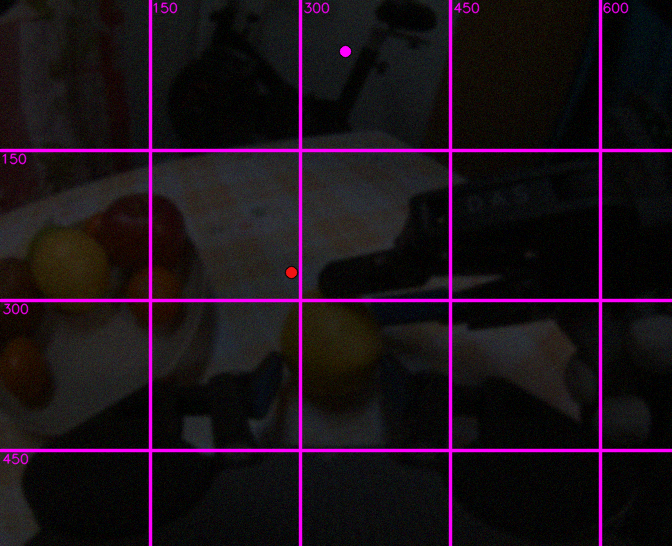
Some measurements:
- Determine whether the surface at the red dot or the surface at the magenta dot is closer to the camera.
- It's the surface at the red dot.
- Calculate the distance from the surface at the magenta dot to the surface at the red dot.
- Around 125.8 centimetres.
